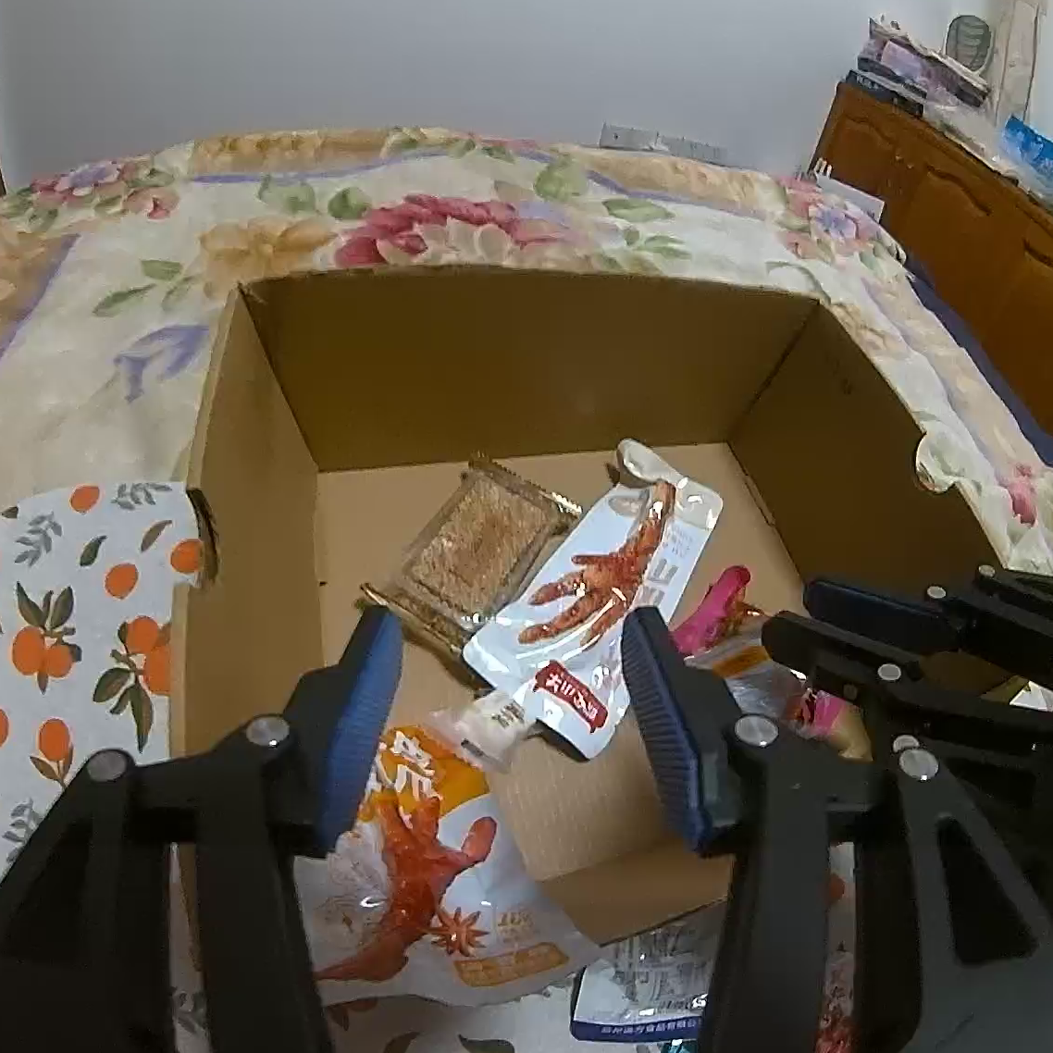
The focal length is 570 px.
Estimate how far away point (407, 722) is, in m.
0.23
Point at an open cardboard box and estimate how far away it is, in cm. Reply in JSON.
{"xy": [520, 361], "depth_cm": 27.8}
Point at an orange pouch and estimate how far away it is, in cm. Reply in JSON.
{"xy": [419, 860], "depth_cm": 12.2}
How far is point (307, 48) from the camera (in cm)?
107.3
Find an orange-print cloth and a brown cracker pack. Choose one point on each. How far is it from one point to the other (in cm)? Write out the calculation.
Orange-print cloth: at (49, 656), depth ≈ 20.6 cm
Brown cracker pack: at (482, 536), depth ≈ 27.5 cm
Offset in the image plane ≈ 23.0 cm
Depth offset = 27.5 - 20.6 = 6.9 cm
Straight-line distance = √(offset in the image plane² + depth offset²) = √(23.0² + 6.9²) = 24.0 cm
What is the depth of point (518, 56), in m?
1.22
